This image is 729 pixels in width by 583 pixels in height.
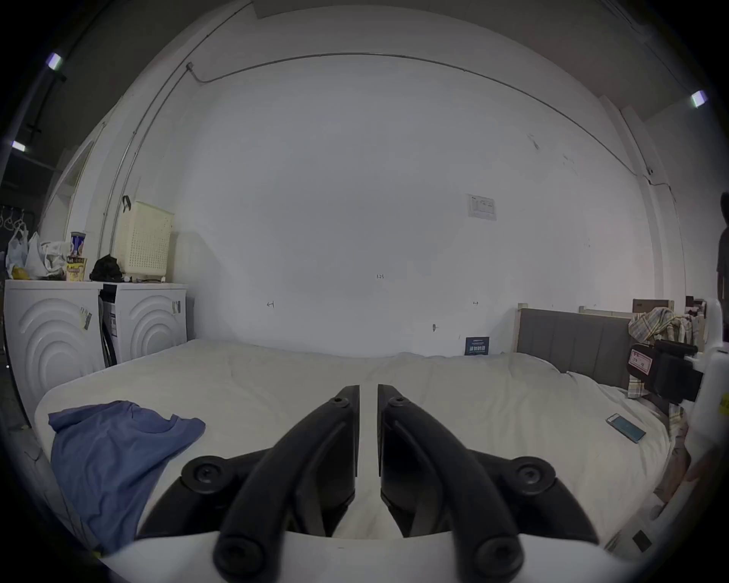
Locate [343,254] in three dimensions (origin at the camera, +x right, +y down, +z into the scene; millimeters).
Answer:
(-125, -219, 1239)

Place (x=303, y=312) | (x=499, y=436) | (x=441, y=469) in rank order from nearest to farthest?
(x=441, y=469), (x=499, y=436), (x=303, y=312)

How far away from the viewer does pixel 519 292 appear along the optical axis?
124.0 centimetres

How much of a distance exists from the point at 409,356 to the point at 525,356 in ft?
2.291

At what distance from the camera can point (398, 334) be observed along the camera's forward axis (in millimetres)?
1233

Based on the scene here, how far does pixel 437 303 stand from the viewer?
1.240 meters

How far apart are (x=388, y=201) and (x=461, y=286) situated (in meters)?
0.681

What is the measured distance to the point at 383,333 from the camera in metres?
1.232

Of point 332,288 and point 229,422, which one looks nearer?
point 229,422

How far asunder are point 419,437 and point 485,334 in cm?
142.1

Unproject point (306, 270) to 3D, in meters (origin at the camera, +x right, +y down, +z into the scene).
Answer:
(-0.345, -0.125, 1.236)

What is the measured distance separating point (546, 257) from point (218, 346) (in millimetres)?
2255

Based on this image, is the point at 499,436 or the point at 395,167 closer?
the point at 499,436

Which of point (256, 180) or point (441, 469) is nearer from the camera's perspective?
point (441, 469)

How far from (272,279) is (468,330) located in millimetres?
1246

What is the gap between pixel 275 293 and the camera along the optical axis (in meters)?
1.233

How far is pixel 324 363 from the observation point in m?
0.989

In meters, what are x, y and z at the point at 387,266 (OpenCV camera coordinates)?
(0.132, -0.150, 1.240)

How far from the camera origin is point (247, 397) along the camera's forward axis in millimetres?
557

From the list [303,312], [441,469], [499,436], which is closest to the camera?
[441,469]

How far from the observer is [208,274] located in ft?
4.038

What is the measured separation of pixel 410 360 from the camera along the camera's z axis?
107.6cm

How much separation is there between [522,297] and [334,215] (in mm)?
1363
